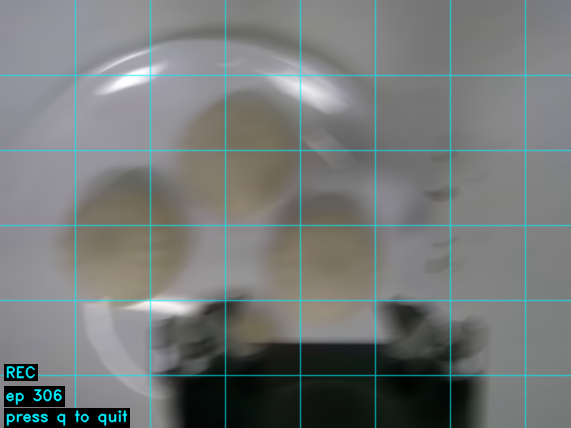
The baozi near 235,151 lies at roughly 28 centimetres from the camera.
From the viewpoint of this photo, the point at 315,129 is 29 centimetres away.
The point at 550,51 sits 31 centimetres from the camera.
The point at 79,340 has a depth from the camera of 28 centimetres.
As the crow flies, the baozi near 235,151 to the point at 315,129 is 6 centimetres.
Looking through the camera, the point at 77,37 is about 29 centimetres away.
